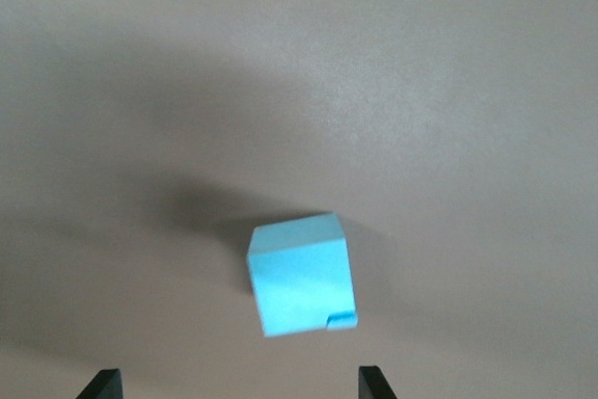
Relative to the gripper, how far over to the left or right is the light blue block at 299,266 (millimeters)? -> Right: 31 millimeters.
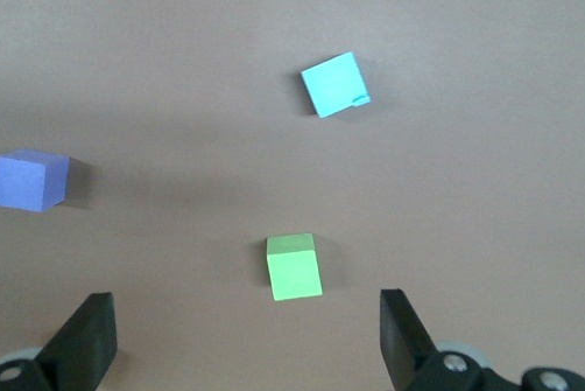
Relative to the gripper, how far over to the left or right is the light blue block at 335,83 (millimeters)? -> Right: 79 millimeters.
